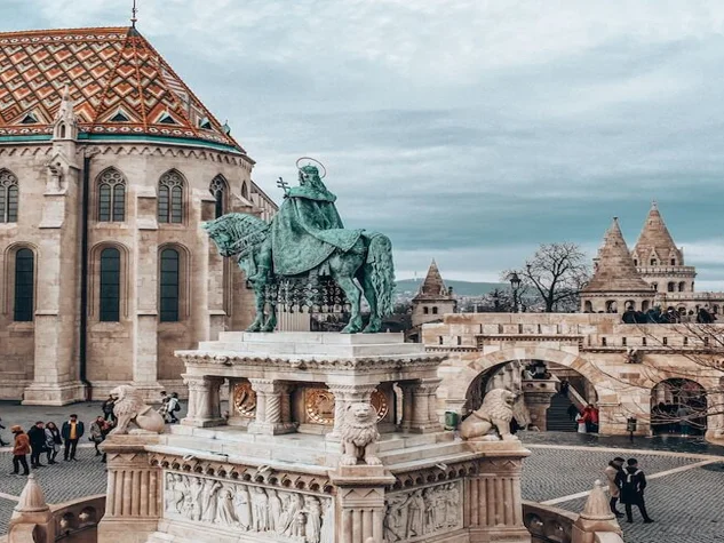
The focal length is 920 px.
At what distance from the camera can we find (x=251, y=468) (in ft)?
36.5

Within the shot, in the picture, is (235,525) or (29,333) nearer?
(235,525)

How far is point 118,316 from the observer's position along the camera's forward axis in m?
33.0

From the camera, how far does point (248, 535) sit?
36.7ft

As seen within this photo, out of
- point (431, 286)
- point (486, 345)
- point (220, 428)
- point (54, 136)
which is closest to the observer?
point (220, 428)

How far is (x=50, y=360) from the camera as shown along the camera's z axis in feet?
102

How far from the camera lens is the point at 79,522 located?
13.1 meters

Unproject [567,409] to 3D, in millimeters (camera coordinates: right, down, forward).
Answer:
(7738, 5214, 35121)

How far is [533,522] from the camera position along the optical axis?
524 inches

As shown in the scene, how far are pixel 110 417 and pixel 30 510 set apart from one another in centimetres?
1157

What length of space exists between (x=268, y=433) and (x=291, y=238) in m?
2.65

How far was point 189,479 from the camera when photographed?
11809 mm

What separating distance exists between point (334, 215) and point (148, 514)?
477 cm

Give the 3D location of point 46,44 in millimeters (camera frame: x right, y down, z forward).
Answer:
(-12864, -9272, 37209)

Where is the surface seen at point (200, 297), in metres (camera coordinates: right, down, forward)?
(-5.84, 0.95, 33.25)

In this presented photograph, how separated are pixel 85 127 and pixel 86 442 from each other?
14073 mm

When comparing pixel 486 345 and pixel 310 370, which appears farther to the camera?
pixel 486 345

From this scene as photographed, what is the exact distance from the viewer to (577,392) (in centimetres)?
4053

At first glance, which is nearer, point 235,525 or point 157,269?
point 235,525

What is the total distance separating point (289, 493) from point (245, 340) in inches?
87.6

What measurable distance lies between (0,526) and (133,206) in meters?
19.6

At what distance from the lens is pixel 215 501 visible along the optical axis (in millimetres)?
11542

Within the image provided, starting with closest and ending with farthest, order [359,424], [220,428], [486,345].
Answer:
[359,424], [220,428], [486,345]
